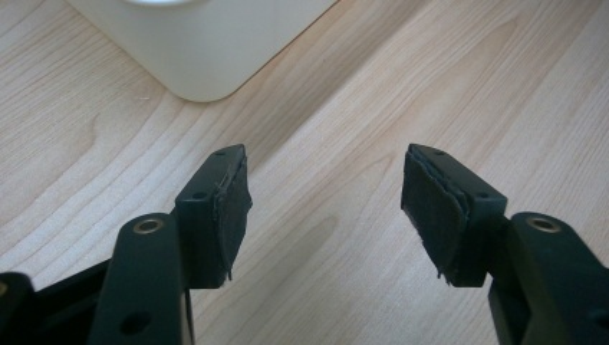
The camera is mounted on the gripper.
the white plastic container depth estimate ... 5 inches
